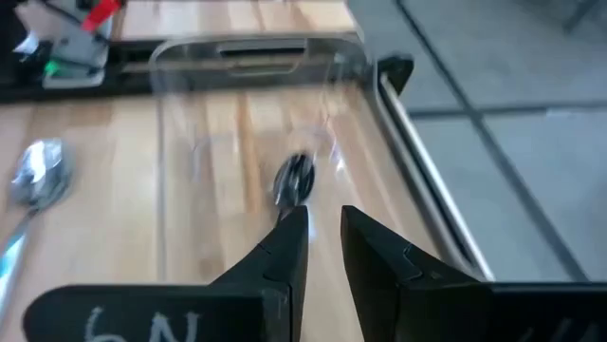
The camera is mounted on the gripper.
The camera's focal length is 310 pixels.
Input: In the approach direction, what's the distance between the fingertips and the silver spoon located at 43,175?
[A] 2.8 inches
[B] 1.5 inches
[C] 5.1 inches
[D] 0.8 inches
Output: C
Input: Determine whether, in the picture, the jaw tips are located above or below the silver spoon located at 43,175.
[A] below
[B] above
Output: A
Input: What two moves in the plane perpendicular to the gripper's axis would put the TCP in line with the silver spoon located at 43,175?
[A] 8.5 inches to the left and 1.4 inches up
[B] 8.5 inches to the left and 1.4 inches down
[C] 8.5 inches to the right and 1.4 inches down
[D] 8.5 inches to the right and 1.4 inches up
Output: B
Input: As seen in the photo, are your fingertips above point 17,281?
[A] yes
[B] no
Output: A
